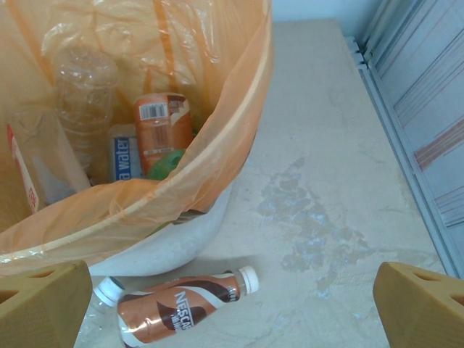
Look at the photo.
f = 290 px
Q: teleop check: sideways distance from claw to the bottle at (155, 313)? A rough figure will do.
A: Left by 8 cm.
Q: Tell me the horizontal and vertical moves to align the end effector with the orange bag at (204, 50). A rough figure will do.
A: Left by 3 cm, up by 5 cm.
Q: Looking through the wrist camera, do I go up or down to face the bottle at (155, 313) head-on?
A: Down.
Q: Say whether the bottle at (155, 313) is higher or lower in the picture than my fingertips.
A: Lower.
